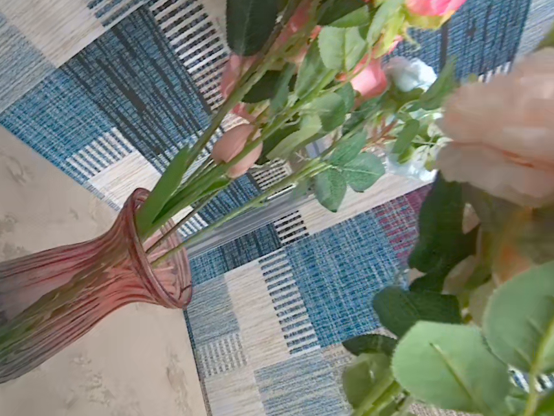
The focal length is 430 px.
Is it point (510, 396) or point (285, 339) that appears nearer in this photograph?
point (510, 396)

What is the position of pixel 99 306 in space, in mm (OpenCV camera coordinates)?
(-145, 75, 329)

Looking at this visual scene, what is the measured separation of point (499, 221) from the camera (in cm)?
19.0

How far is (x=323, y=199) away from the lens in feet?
1.506

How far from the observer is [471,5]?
75.5 centimetres

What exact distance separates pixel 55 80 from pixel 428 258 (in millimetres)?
534

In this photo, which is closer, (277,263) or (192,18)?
(192,18)

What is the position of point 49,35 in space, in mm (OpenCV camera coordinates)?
(-288, -207, 509)

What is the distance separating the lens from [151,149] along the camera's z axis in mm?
744

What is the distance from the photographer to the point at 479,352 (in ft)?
0.590

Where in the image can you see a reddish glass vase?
[47, 297]

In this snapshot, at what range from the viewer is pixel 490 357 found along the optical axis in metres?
0.181

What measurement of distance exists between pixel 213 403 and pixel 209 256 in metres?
0.311

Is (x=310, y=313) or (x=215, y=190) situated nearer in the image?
(x=215, y=190)

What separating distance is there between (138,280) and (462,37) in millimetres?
687

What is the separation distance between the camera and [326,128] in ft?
1.382

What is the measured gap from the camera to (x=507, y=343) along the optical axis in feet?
0.582

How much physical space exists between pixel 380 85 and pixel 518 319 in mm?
335
